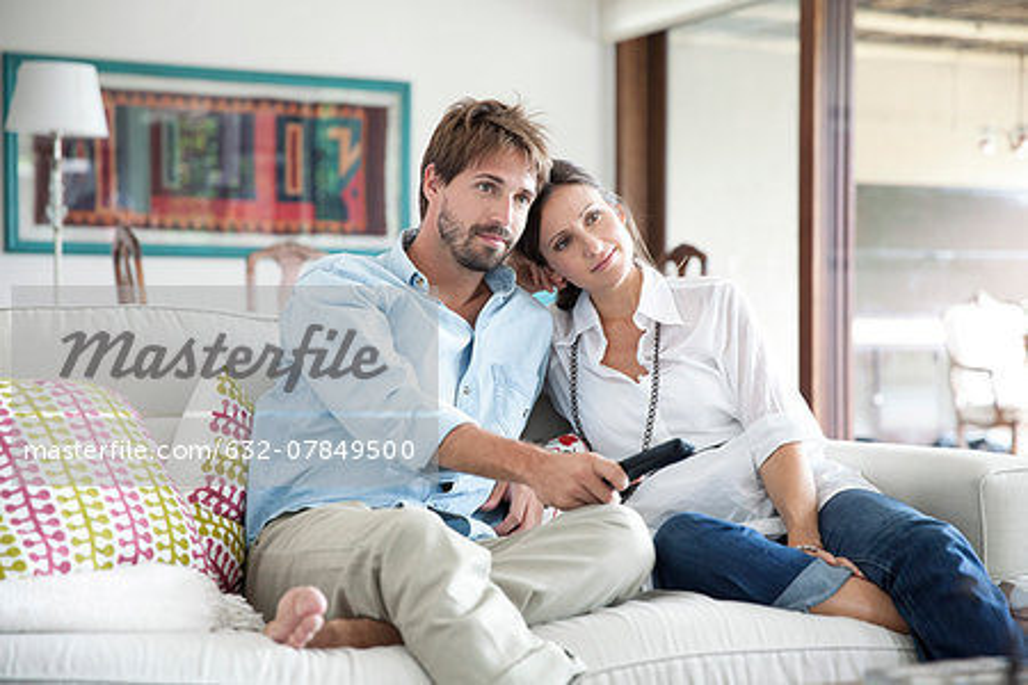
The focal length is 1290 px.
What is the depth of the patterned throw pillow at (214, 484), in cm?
216.0
